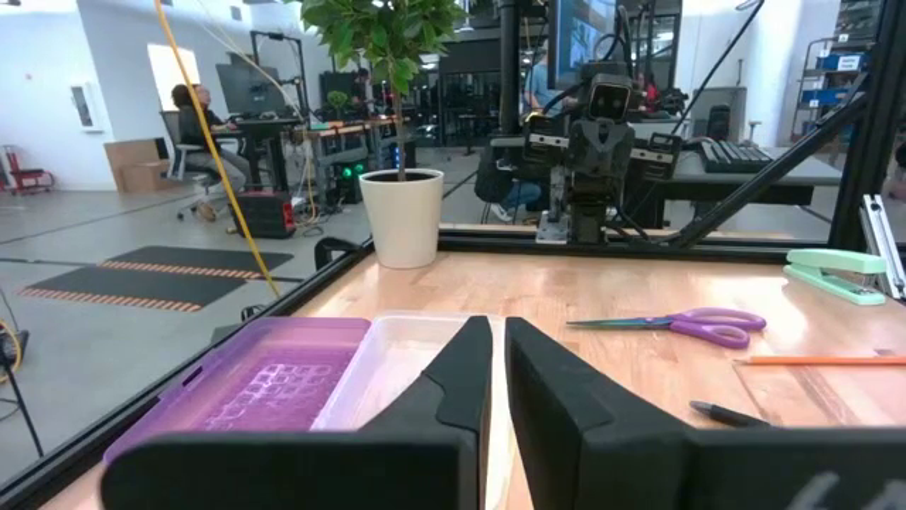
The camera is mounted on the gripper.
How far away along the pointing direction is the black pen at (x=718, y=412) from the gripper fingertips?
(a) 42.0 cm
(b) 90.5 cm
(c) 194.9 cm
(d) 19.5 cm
(d) 19.5 cm

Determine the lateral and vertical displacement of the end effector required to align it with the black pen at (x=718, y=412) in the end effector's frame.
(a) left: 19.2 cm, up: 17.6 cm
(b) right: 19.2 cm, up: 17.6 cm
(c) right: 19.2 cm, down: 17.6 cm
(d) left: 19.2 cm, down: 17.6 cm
(c) right: 19.2 cm, down: 17.6 cm

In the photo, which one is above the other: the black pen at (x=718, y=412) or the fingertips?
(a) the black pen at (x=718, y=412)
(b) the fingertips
(b) the fingertips

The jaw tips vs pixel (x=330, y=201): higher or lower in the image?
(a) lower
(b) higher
(a) lower

